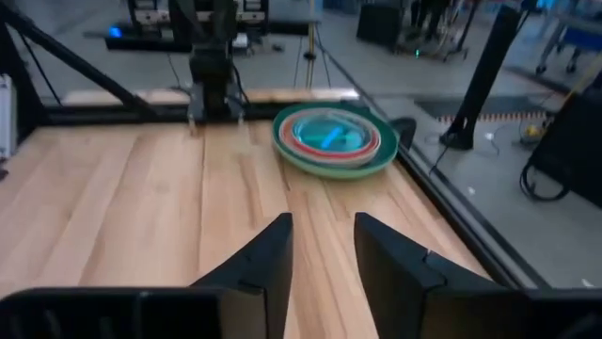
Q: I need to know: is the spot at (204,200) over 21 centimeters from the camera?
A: Yes
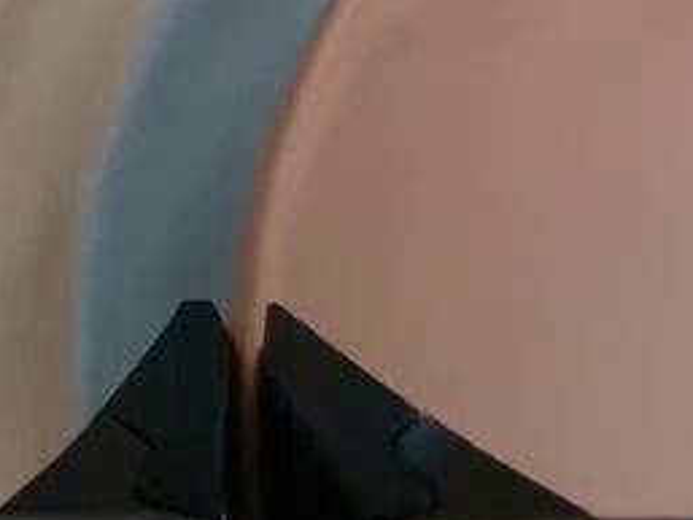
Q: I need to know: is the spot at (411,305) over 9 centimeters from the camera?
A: Yes
